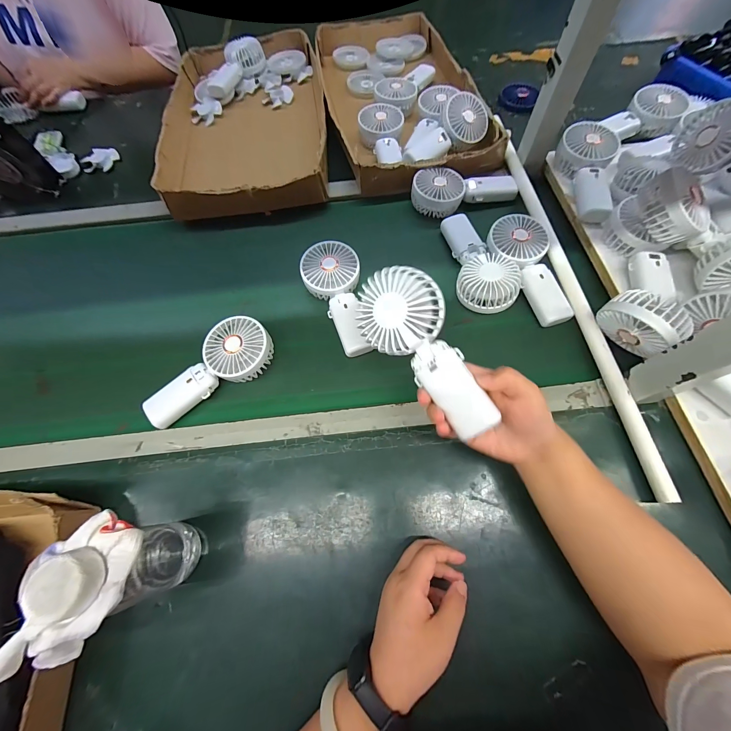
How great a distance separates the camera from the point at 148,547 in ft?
1.08

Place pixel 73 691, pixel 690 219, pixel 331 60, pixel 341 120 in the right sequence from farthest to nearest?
pixel 331 60, pixel 341 120, pixel 690 219, pixel 73 691

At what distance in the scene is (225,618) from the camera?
0.34 m

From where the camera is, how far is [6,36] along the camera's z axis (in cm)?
70.8

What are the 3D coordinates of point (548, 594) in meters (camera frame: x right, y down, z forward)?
(0.190, 0.237, 0.327)

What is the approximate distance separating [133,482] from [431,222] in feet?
1.91

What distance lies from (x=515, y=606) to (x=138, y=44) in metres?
1.30

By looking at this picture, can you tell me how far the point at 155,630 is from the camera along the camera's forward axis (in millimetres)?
329

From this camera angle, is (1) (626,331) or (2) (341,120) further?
(2) (341,120)

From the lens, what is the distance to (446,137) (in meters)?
0.56

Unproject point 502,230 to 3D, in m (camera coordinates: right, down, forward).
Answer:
(0.209, -0.206, 0.481)

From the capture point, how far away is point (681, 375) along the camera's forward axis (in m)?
0.33

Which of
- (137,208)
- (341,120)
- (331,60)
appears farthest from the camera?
(331,60)

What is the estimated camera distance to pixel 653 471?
35.3 cm

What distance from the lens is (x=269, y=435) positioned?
16.07 inches

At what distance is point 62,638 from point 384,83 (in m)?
0.90

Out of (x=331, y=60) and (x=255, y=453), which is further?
(x=331, y=60)

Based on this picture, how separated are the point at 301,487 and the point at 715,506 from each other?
465 mm

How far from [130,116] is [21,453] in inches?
30.50

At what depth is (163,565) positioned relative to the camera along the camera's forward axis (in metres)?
0.33

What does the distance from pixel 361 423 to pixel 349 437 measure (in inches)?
0.97

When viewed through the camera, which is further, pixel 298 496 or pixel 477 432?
pixel 298 496

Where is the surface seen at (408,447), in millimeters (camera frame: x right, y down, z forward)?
(53, 101, 387)
